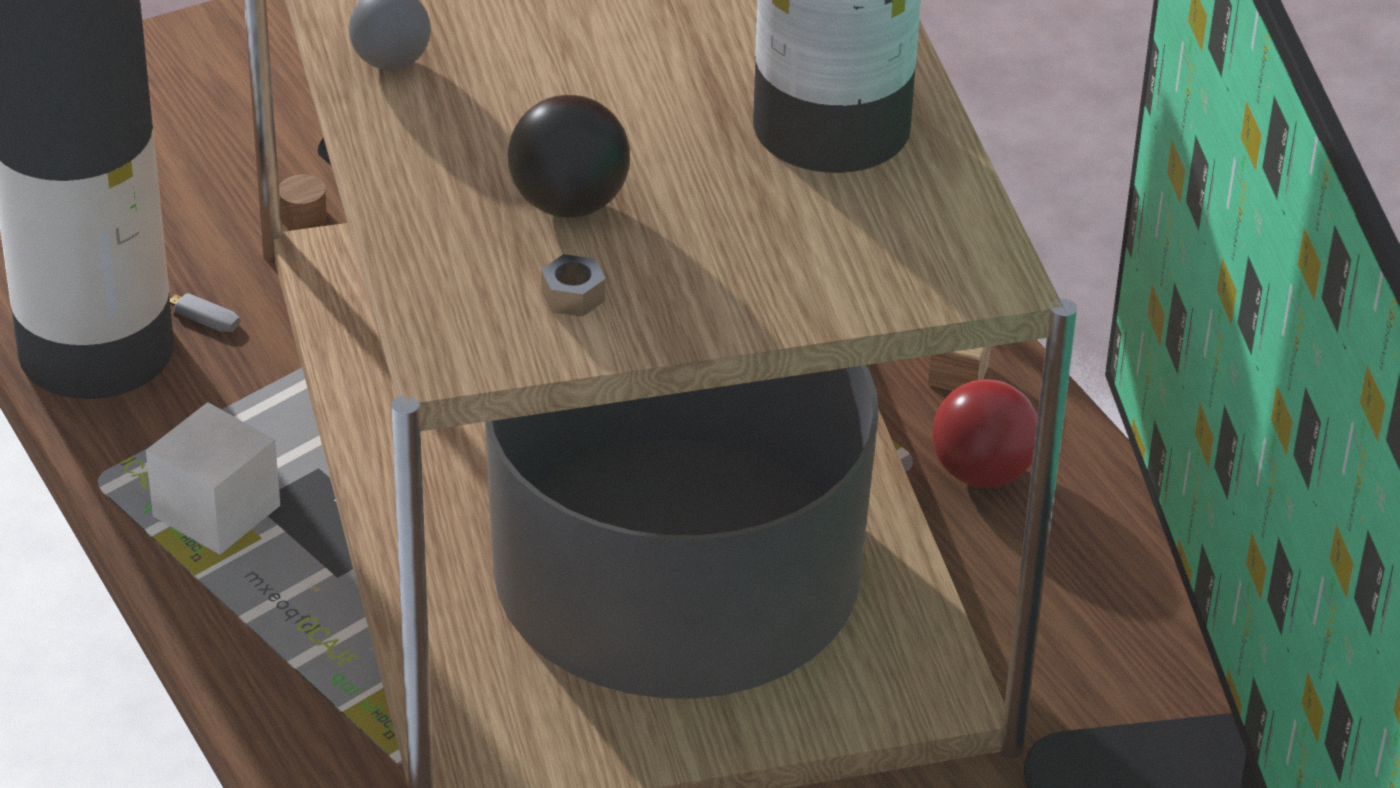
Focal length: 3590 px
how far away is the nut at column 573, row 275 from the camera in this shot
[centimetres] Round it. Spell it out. One hundred sixty-three centimetres
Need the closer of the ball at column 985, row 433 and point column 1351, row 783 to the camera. Point column 1351, row 783
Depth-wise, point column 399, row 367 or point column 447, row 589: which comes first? Point column 399, row 367
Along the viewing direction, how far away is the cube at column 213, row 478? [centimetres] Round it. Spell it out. One hundred eighty-nine centimetres
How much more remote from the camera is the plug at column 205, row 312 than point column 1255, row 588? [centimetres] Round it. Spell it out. Forty centimetres
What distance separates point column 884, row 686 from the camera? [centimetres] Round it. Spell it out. One hundred eighty-three centimetres
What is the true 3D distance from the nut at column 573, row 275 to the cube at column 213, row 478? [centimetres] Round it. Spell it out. Thirty-four centimetres
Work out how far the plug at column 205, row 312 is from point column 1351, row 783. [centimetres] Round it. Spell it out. Seventy-nine centimetres
